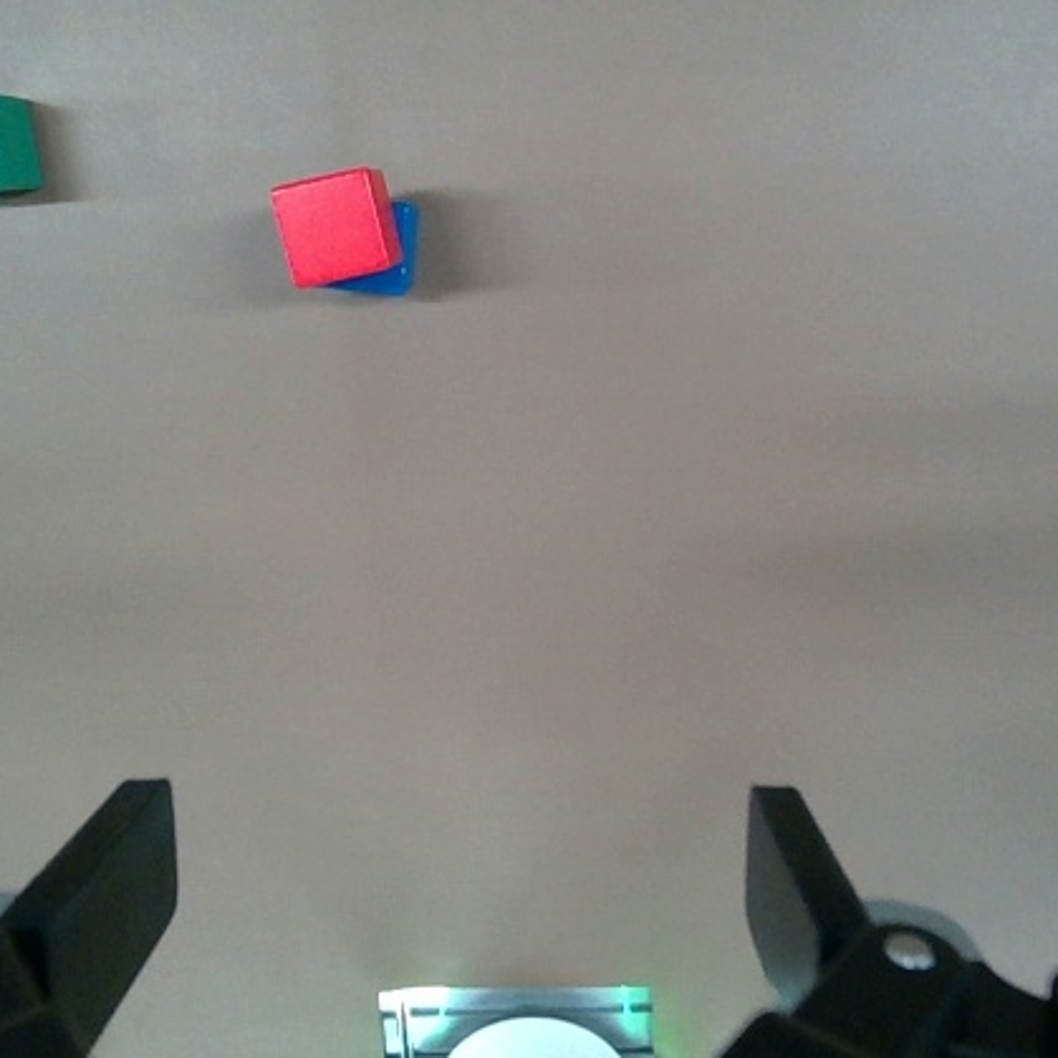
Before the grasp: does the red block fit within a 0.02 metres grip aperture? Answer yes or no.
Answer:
No.
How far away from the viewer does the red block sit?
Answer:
0.476 metres.
